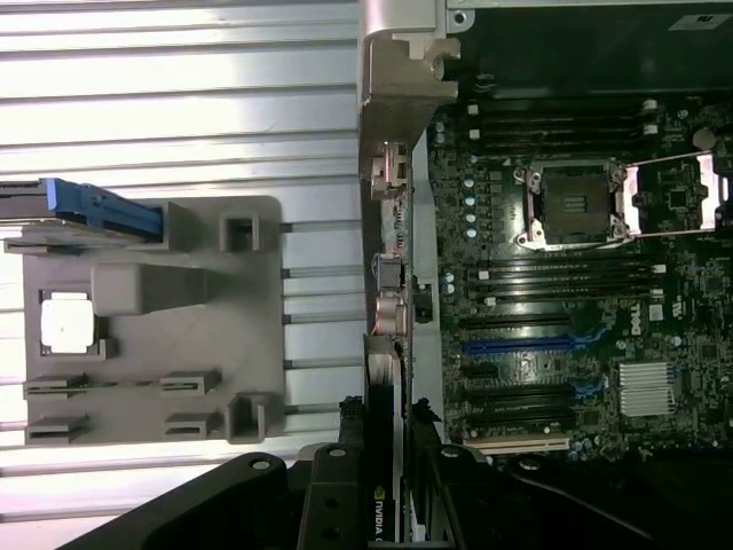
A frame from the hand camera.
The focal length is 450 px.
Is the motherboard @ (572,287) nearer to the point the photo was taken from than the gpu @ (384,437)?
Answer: no
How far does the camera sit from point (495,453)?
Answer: 36.9 centimeters
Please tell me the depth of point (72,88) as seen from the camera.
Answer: 39.1 centimeters
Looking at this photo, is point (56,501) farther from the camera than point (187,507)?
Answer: yes
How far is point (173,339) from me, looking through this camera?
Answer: 38.6 centimeters
